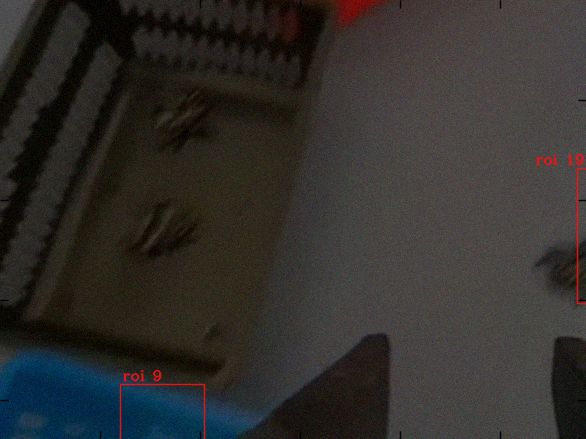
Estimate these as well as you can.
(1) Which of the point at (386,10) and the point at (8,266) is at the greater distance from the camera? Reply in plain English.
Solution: Of the point at (386,10) and the point at (8,266), the one farther from the camera is the point at (386,10).
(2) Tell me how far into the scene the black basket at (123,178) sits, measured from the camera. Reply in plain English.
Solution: The z-distance from the camera to the black basket at (123,178) is 28.2 centimetres.
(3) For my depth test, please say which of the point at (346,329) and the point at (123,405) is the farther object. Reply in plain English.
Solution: Between the point at (123,405) and the point at (346,329), the one that lies farther from the camera is the point at (346,329).
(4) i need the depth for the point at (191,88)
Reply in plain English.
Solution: Looking through the camera, the point at (191,88) is about 29.6 centimetres away.
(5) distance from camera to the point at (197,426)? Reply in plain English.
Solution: The depth of the point at (197,426) is 19.7 centimetres.
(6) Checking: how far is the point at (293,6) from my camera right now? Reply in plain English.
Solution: Seen from the camera, the point at (293,6) lies at a depth of 25.0 centimetres.
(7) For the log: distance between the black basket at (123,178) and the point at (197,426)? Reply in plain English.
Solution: The point at (197,426) lies at a distance from the black basket at (123,178) of about 12.6 centimetres.
